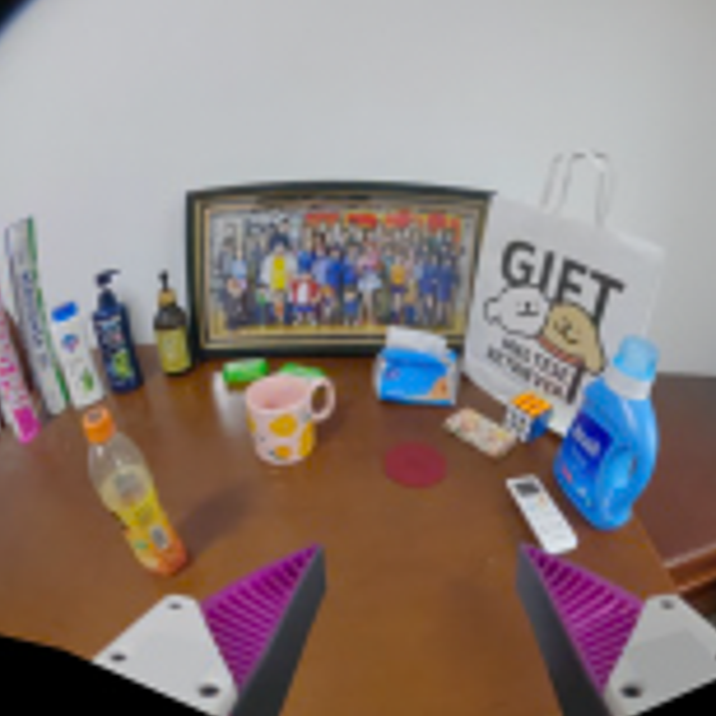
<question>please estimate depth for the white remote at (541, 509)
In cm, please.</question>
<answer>Approximately 46.0 cm.</answer>
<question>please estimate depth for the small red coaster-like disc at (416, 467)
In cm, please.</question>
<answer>Approximately 56.3 cm.</answer>
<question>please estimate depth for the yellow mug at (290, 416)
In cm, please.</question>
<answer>Approximately 53.4 cm.</answer>
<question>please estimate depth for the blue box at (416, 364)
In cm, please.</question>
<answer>Approximately 69.1 cm.</answer>
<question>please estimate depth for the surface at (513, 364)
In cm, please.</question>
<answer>Approximately 66.9 cm.</answer>
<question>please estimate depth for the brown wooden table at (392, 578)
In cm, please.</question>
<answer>Approximately 40.0 cm.</answer>
